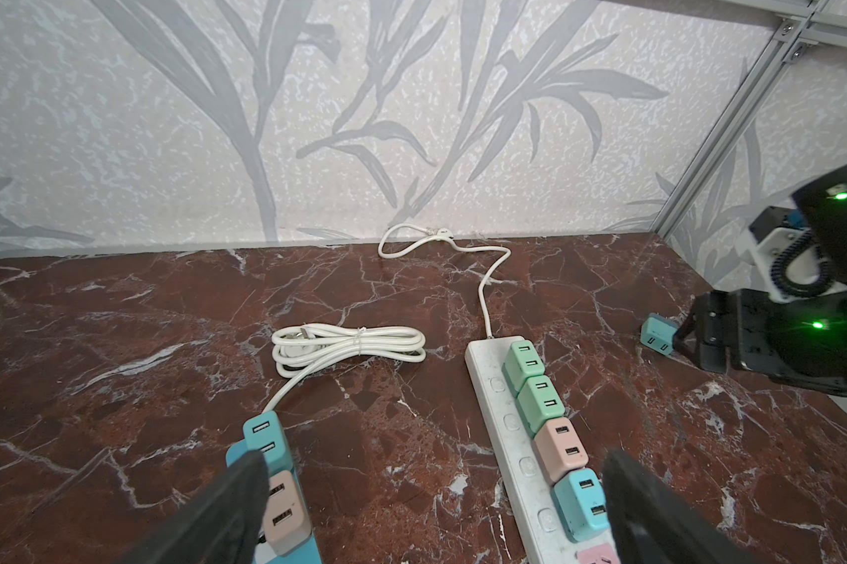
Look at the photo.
**Using pixel coordinates with the origin at the top-left corner, does the blue power strip have a smaller x value than the cube-shaped teal plug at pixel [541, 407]?**
yes

**Numbering the items starting from the image's left edge, which gets number 1, the blue power strip or the cube-shaped teal plug?**
the blue power strip

